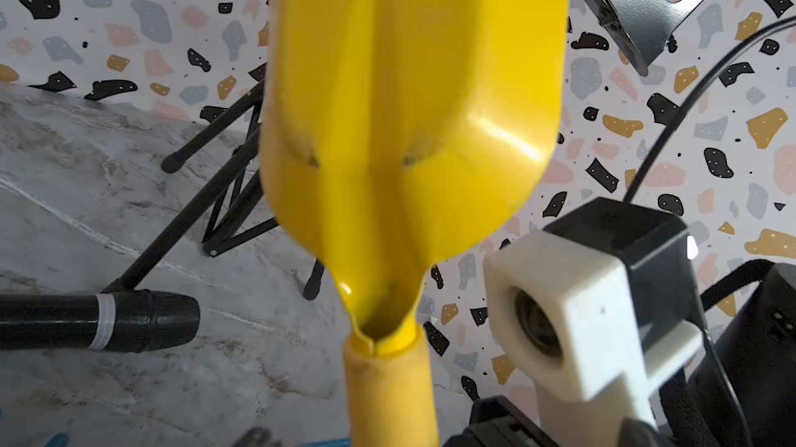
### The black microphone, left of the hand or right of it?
left

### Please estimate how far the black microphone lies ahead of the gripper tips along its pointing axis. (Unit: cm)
14.4

